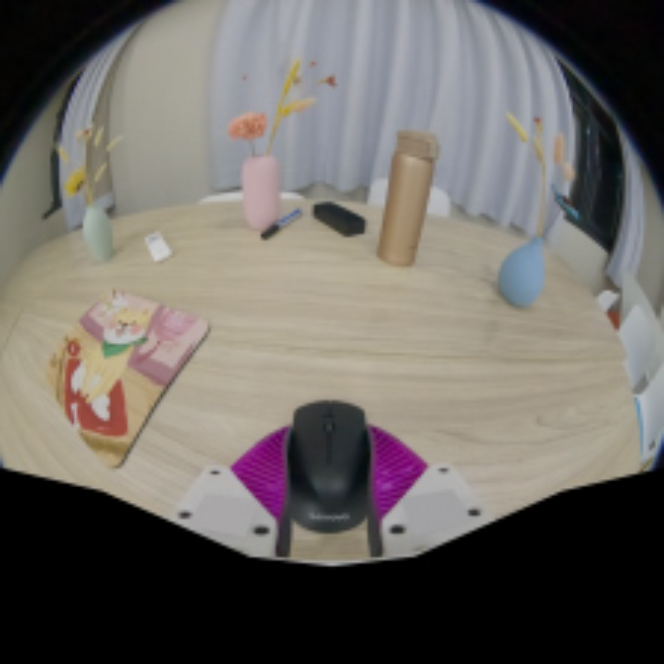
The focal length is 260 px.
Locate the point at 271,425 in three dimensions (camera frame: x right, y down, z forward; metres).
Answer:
(-0.051, 0.079, 0.204)

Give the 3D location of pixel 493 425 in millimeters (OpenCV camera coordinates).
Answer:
(163, 96, 213)

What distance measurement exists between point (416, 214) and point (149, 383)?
1.310 feet

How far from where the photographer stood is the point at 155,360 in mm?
232

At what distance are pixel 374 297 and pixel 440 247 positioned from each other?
0.248 meters

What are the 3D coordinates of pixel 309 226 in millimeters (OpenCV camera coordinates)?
(-45, -206, 484)

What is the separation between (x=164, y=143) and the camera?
71.7 centimetres

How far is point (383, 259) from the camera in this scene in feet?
1.313

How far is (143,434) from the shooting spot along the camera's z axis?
175 millimetres

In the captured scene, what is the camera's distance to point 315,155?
830 mm

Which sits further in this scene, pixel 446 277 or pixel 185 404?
pixel 446 277

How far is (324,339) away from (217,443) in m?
0.152

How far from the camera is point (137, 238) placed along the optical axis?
0.448 metres

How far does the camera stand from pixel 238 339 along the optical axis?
26.8cm

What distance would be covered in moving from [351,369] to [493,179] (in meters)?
1.104

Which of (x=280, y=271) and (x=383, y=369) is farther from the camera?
(x=280, y=271)

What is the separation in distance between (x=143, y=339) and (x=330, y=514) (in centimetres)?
28.2

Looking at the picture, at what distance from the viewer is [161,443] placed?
17.5 centimetres

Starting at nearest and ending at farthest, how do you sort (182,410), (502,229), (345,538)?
1. (345,538)
2. (182,410)
3. (502,229)

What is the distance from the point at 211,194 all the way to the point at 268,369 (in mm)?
1065

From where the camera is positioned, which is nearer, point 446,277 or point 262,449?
point 262,449

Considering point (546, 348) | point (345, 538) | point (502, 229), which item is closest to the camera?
point (345, 538)

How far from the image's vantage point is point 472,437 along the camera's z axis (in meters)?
0.204
